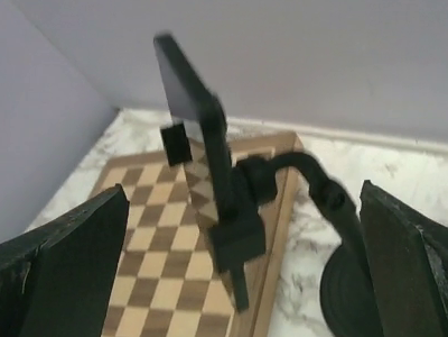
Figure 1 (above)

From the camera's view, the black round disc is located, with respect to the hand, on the right.
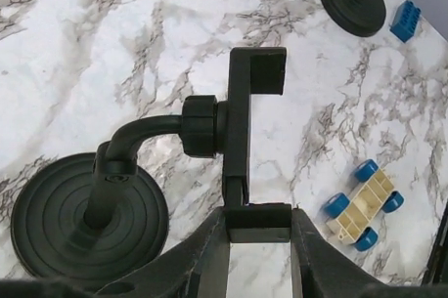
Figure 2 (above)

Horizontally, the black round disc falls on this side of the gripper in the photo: left
